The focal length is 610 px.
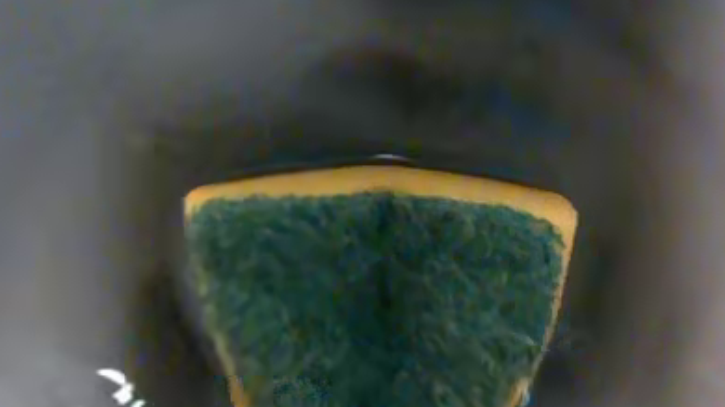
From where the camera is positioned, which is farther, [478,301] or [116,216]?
[116,216]

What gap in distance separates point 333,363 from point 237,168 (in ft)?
0.13

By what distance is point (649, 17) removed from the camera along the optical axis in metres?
0.10

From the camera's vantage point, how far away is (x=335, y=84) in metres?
0.10

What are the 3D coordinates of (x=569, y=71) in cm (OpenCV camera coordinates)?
(3.6, -2.3, 10.4)

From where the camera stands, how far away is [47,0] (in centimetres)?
10.4

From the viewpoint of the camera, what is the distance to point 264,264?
0.09 meters

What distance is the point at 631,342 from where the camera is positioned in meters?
0.11

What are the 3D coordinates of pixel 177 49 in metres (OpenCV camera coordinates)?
(-0.031, -0.026, 0.104)

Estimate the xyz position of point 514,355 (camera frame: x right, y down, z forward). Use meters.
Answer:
(0.022, 0.022, 0.085)

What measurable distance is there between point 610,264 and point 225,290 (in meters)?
0.07

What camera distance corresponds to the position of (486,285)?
0.09 m

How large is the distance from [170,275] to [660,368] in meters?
0.09

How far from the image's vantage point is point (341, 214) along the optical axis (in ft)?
0.28

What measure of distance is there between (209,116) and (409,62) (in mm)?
35

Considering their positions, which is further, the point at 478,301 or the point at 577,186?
the point at 577,186

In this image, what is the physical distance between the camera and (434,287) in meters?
0.09

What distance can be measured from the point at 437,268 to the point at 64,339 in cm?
6.7

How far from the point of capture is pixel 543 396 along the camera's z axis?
106mm

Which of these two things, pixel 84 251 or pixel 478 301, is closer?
pixel 478 301
